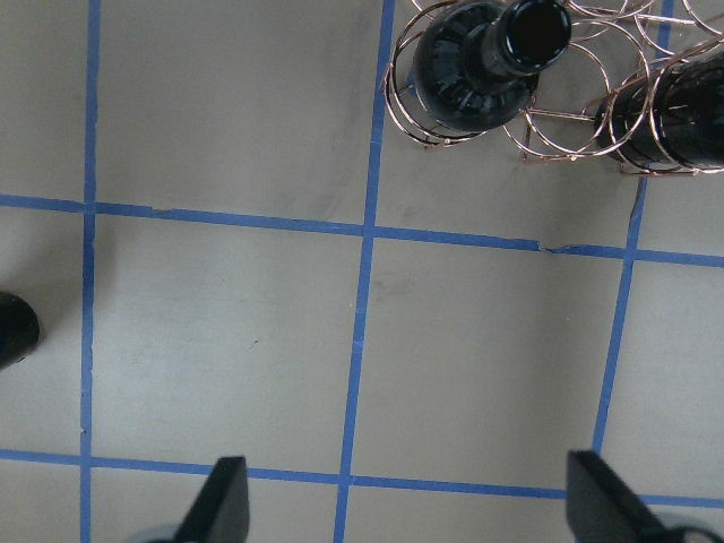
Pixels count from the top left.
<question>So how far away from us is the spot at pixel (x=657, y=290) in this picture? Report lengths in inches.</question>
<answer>Depth: 18.8in.</answer>
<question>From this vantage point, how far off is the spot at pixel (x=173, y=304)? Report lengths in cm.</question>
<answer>Roughly 46.8cm.</answer>
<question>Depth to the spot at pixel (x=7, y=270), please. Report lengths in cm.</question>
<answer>The camera is 46.0cm from the spot at pixel (x=7, y=270).</answer>
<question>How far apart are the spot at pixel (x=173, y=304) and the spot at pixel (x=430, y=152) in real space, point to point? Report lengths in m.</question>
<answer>My estimate is 0.265m.</answer>
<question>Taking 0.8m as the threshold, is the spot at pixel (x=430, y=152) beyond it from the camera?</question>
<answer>no</answer>
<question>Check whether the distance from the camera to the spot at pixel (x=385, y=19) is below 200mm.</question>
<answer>no</answer>
